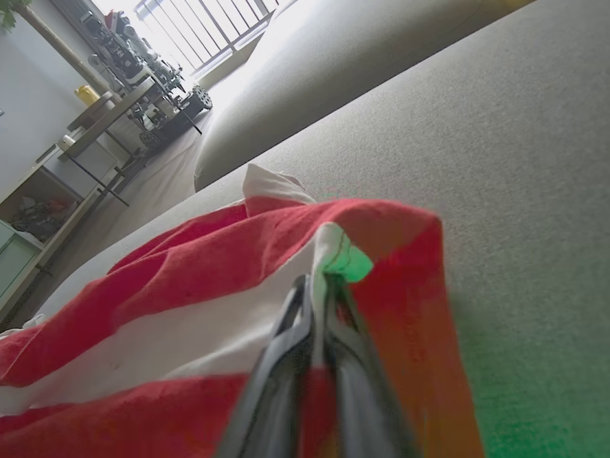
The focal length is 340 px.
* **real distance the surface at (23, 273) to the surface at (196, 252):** 2.219m
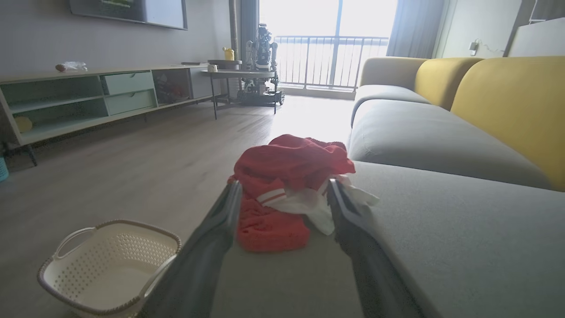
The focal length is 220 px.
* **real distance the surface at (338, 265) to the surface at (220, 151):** 1.299m
